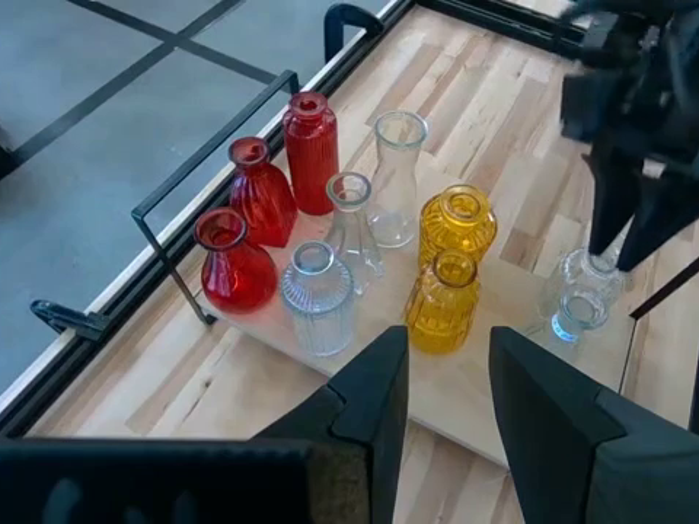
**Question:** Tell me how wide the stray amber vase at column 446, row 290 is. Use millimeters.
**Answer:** 57

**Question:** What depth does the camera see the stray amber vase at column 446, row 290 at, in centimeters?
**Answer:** 37.4

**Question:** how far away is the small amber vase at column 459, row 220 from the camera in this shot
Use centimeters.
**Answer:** 41.3

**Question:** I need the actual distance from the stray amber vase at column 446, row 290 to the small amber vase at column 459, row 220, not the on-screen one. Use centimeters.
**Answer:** 7.2

